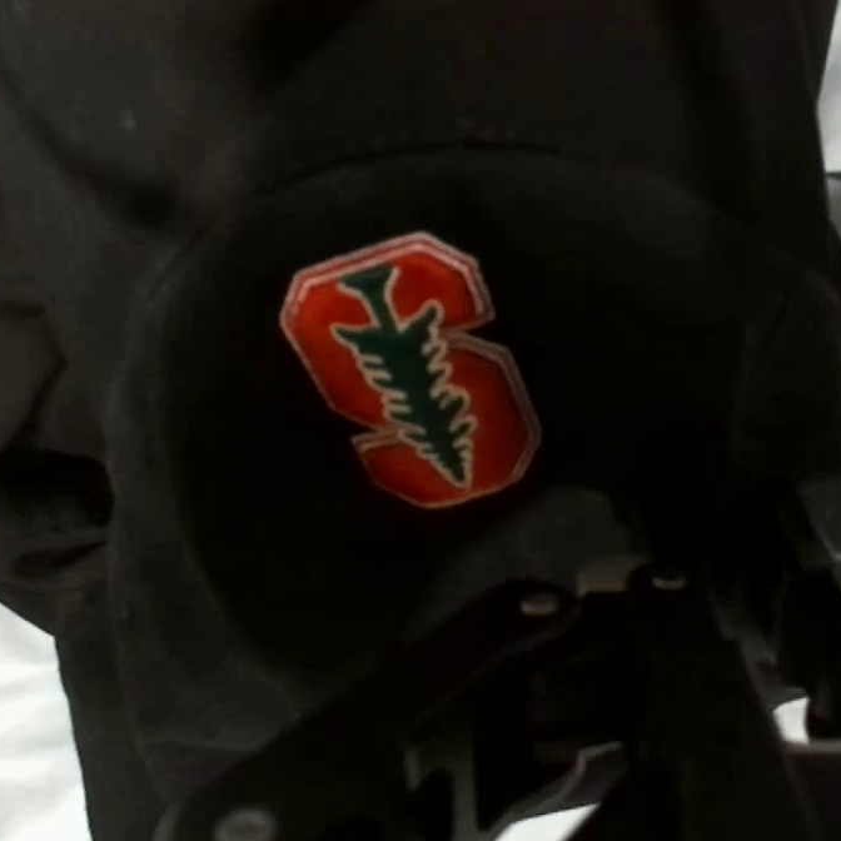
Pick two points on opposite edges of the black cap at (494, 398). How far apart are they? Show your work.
Actual size ≈ 12.7 cm
Edge pixels: (115, 524), (832, 286)
Size in the image = √((832 − 115)² + (524 − 286)²) = 755 px
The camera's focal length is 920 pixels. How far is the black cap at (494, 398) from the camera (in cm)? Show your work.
Distance = focal length × actual size ÷ size in the image = 920 × 12.7 ÷ 755 = 15.5 cm
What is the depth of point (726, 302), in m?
0.15
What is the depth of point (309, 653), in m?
0.15
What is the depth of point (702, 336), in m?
0.15
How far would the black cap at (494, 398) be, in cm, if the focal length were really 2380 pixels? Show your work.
Distance = focal length × actual size ÷ size in the image = 2380 × 12.7 ÷ 755 = 40.0 cm
